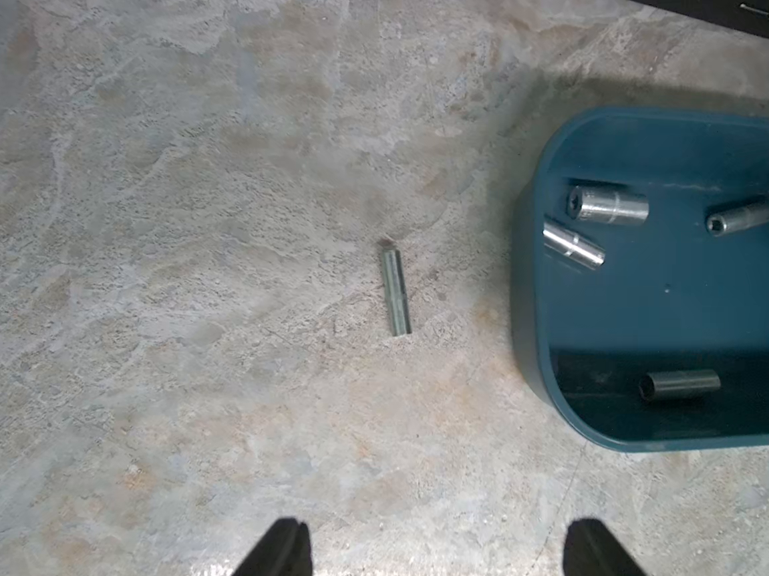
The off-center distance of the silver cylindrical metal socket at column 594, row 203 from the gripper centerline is 10 cm to the right.
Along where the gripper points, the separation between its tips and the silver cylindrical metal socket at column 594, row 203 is 21 cm.
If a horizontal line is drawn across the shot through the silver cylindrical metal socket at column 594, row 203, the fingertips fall below it.
